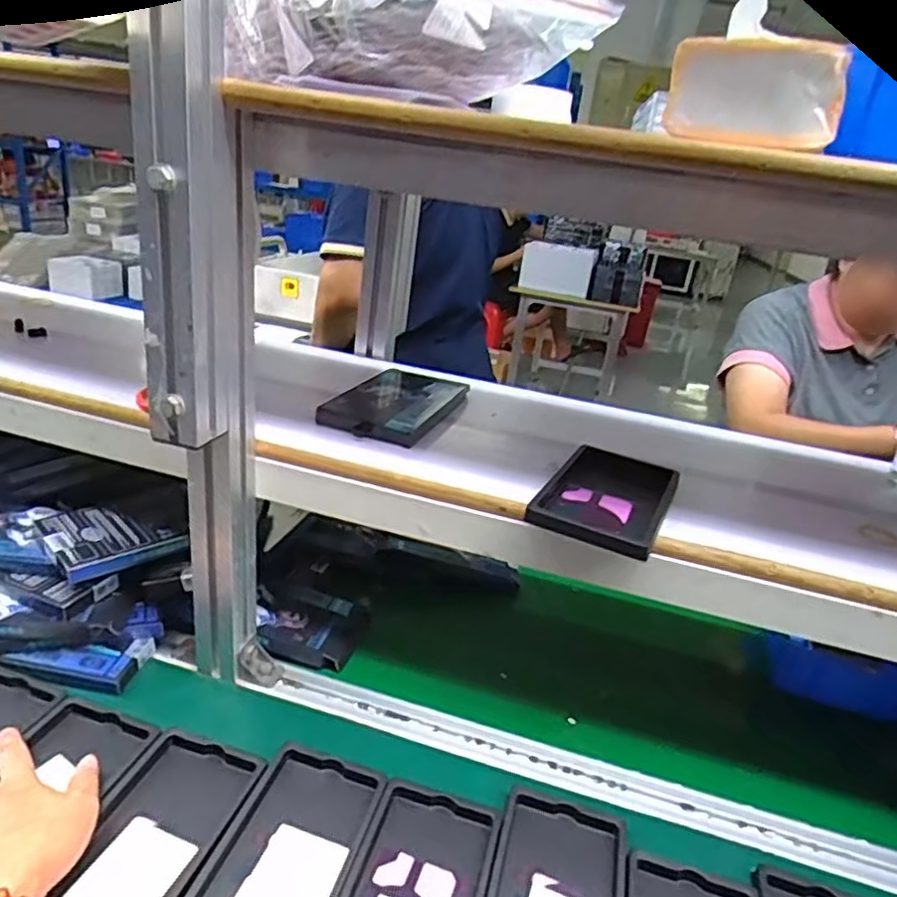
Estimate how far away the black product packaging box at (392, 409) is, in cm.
68.5
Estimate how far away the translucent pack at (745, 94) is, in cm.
39.0
